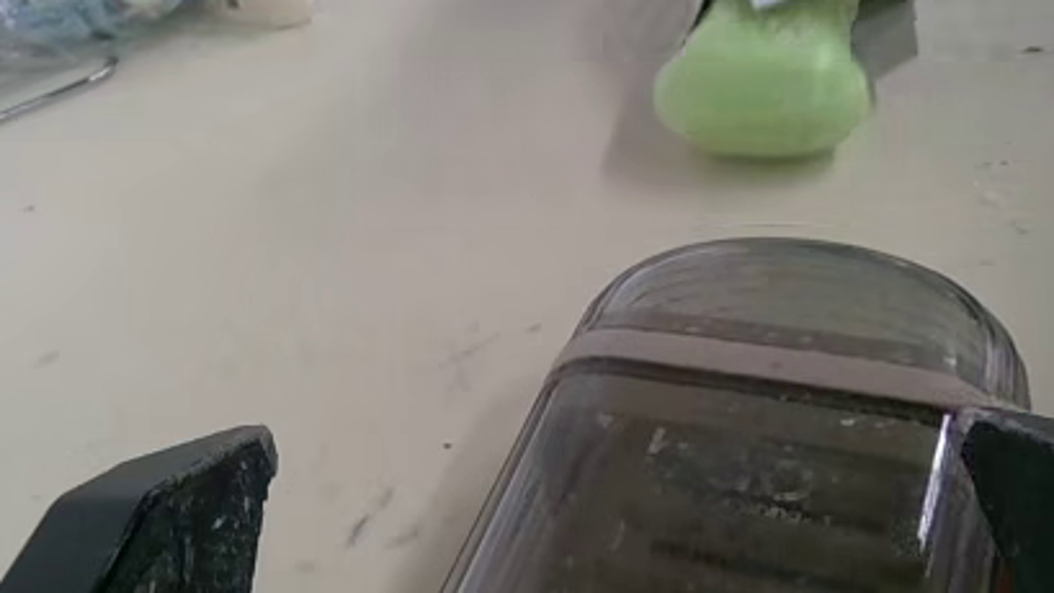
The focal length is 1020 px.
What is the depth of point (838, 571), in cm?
11.7
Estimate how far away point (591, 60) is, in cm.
29.7
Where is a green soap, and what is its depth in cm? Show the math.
Location: (764, 81)
Edge pixels: (676, 59), (863, 73)
Apparent size = √((863 - 676)² + (73 - 59)²) = 188 px
Physical size ≈ 4.1 cm
Distance from the camera = focal length · physical size / apparent size = 1020 · 4.1 / 188 = 22.2 cm
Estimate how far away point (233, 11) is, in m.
0.351
